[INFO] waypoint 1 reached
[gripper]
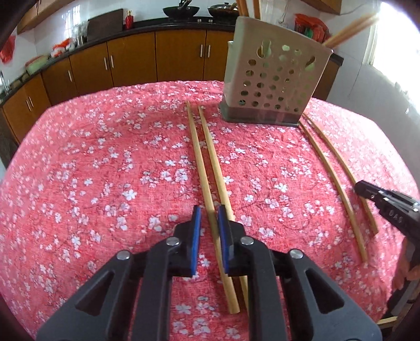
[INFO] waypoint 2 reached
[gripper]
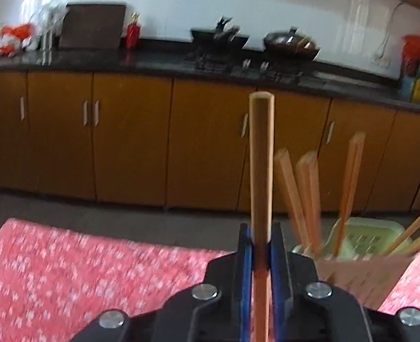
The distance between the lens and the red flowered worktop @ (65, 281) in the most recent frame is 36.4 cm.
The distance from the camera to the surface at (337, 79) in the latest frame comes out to 168.6 cm.
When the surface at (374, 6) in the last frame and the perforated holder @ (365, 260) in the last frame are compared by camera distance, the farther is the surface at (374, 6) in the last frame.
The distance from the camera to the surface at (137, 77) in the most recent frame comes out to 127.4 cm.
